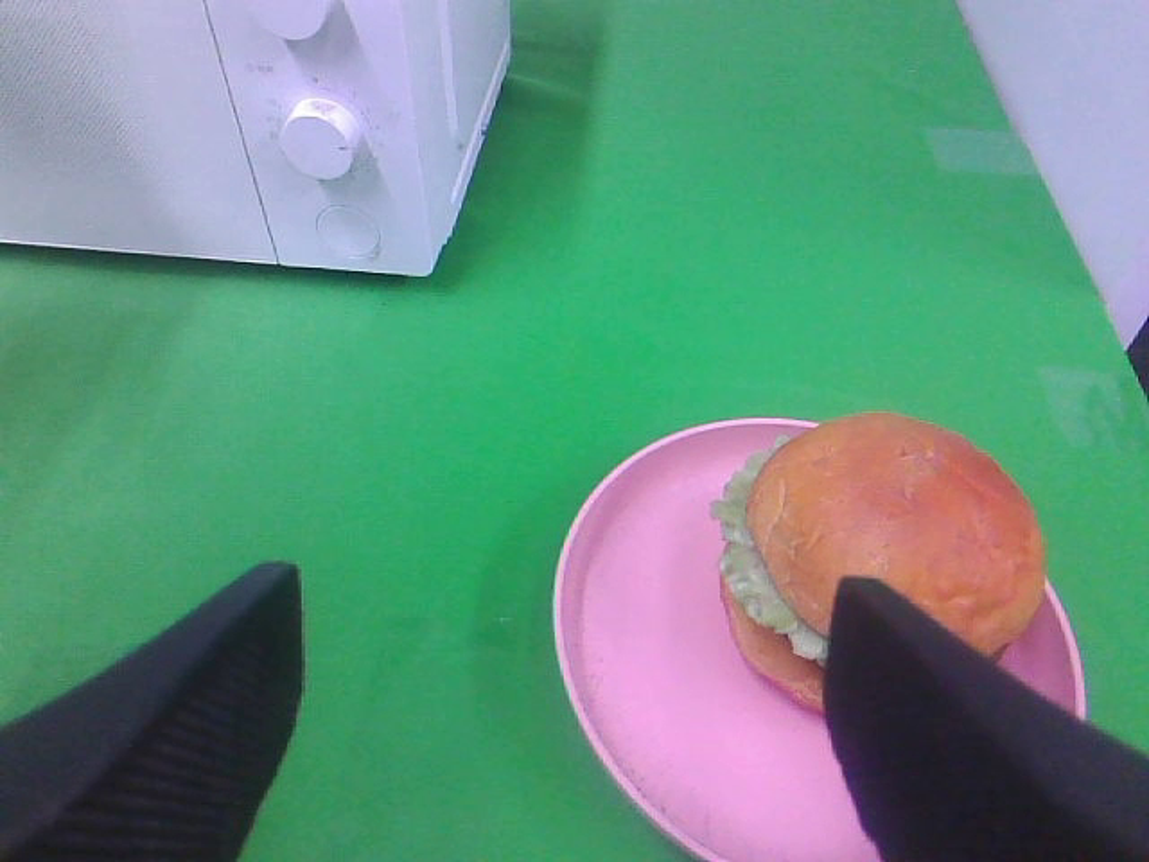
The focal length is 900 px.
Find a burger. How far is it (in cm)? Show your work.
Pixel: (889, 528)
Edges: (726, 594), (1029, 504)
Apparent span = sqrt((1029 - 726)^2 + (594 - 504)^2) = 316 px
True span ≈ 11.2 cm
Depth = focal length * true span / apparent span = 900 * 11.2 / 316 = 31.9 cm
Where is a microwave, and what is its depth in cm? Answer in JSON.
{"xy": [236, 126], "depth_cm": 45.5}
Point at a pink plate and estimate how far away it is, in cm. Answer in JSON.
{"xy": [629, 629], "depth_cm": 38.1}
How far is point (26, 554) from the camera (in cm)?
41.2
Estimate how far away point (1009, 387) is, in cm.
48.3
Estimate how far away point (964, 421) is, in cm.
46.6
